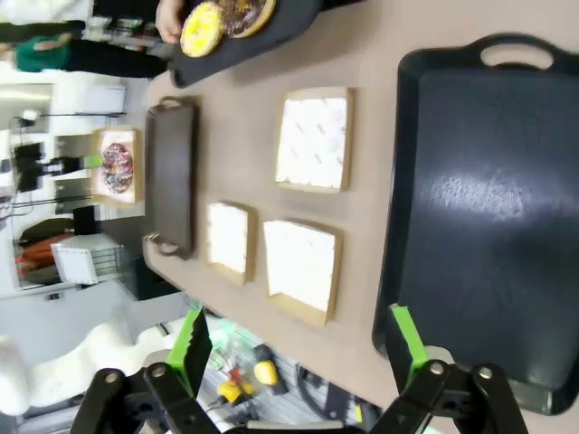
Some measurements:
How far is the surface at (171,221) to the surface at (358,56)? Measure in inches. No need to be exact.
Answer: 25 inches
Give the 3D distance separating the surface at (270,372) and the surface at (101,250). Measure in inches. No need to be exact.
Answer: 55 inches
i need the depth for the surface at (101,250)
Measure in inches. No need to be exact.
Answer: 66 inches
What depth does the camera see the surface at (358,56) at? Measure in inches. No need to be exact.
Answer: 16 inches
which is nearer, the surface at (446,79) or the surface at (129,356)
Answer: the surface at (446,79)
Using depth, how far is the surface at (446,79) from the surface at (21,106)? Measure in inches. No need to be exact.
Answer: 168 inches
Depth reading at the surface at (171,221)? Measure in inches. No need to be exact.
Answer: 33 inches
